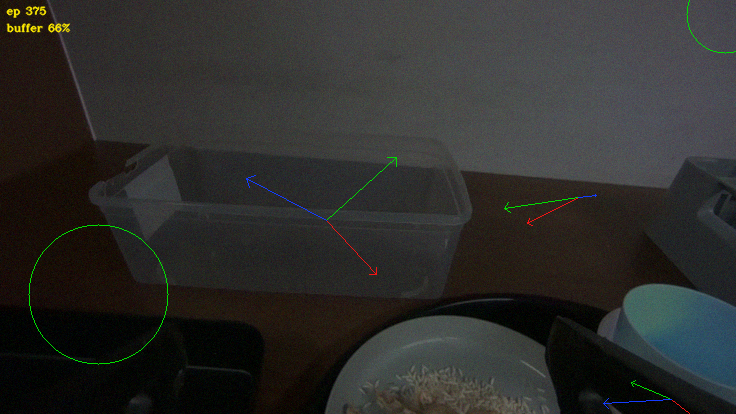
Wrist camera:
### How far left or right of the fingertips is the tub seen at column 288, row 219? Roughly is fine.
Best guess: 6 cm left.

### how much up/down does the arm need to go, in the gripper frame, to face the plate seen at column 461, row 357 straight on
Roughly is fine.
Moving 16 cm down aligns it.

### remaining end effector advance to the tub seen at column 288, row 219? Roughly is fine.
Looks like 18 cm.

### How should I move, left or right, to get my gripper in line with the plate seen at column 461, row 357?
Should be right.

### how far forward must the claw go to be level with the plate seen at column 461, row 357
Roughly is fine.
Approx. 14 cm.

